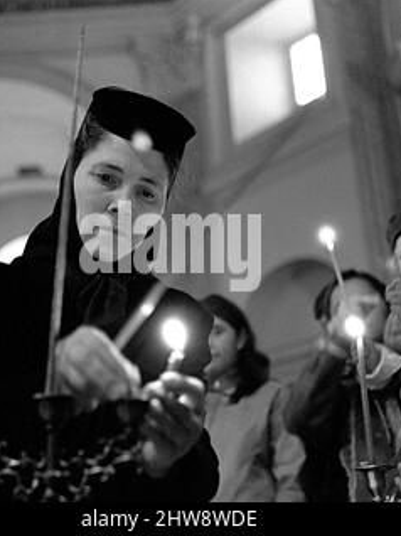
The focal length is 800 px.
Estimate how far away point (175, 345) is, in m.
1.134
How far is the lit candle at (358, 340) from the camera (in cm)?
175.9
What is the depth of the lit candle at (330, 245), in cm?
206.2
